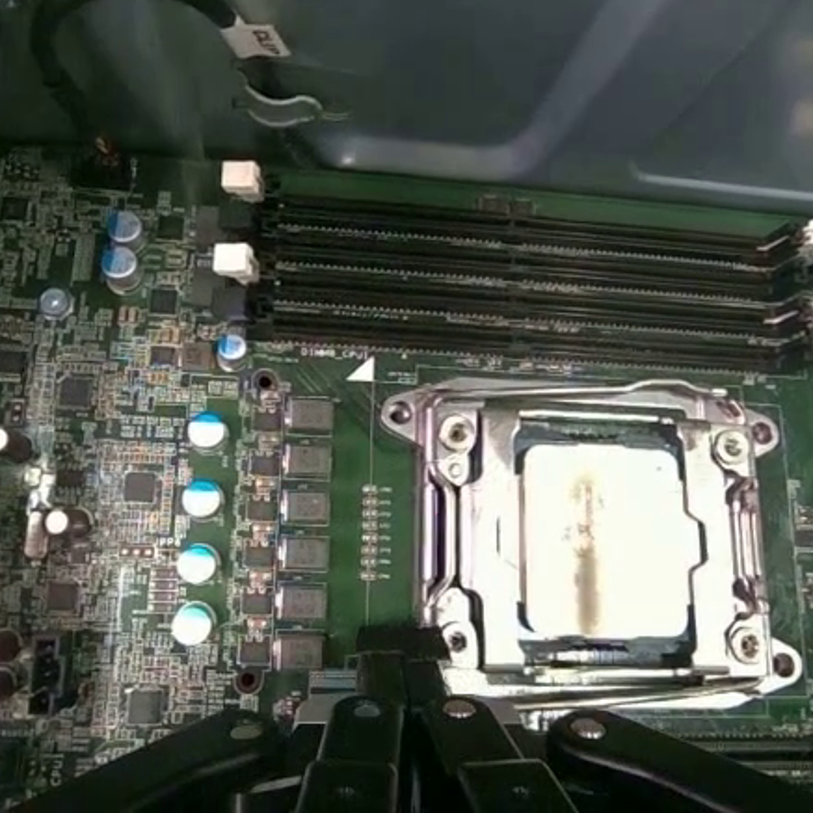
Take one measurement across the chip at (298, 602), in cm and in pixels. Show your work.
Physical size ≈ 1.0 cm
Edges: (278, 602), (326, 602)
Size in pixels = 326 − 278 = 48 px
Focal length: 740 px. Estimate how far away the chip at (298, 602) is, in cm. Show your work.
Depth = focal length × physical size / size in pixels = 740 × 1.0 / 48 = 15.4 cm
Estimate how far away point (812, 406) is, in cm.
19.4
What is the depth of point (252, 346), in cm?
17.8
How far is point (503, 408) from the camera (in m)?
0.178
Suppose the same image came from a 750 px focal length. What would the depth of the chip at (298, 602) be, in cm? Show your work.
Depth = focal length × physical size / size in pixels = 750 × 1.0 / 48 = 15.6 cm
